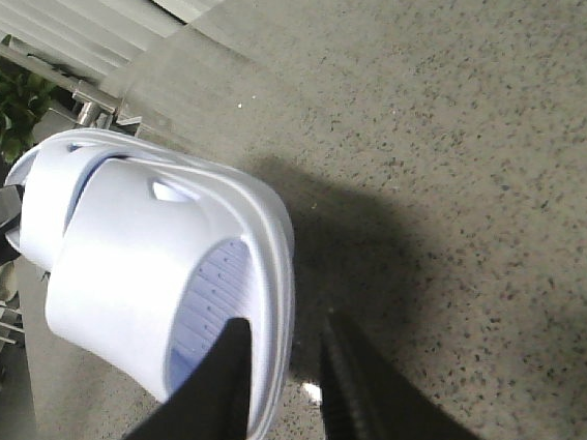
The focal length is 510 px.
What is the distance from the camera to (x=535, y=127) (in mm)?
219

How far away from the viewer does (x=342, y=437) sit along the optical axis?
0.082 m

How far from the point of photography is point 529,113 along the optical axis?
0.224 metres

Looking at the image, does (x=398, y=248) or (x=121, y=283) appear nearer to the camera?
(x=121, y=283)

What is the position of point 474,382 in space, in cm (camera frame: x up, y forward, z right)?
(-6.2, 19.6, 6.9)

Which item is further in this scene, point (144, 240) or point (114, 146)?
point (114, 146)

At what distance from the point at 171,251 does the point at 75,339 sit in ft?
0.239

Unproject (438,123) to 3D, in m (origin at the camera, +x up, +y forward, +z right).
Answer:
(0.051, 0.269, 0.076)

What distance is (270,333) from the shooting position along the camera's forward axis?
19.4 cm

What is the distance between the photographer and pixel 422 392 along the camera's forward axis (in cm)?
21.1

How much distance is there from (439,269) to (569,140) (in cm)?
7.4

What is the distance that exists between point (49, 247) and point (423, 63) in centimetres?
24.2

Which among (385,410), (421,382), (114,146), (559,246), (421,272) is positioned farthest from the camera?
(114,146)

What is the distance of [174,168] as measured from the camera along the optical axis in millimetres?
257

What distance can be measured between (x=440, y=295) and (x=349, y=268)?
0.065 metres

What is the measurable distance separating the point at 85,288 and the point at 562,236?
0.199 m

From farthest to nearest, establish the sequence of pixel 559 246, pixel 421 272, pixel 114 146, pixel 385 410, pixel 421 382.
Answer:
pixel 114 146 > pixel 421 272 > pixel 421 382 > pixel 559 246 > pixel 385 410

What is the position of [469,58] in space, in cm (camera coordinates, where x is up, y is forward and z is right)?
(8.5, 26.9, 9.3)

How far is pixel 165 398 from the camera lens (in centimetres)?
21.3

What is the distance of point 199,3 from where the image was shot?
31.52 inches

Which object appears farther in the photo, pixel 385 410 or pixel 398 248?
pixel 398 248

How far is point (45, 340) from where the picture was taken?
2.582 feet

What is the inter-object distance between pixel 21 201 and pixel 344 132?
0.753ft
